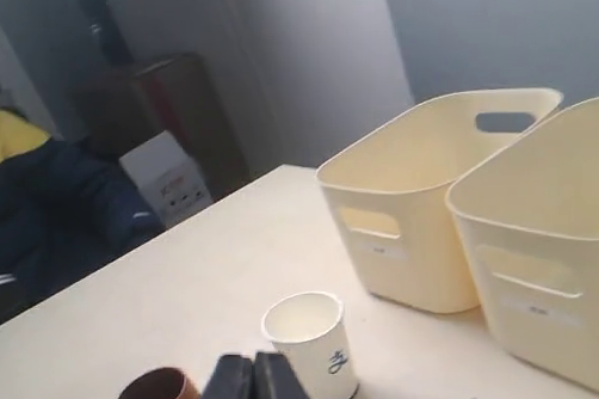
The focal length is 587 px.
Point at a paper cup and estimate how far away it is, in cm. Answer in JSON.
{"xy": [314, 350], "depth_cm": 47.5}
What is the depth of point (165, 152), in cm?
187.4
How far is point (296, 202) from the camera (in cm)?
97.3
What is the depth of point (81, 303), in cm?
90.1
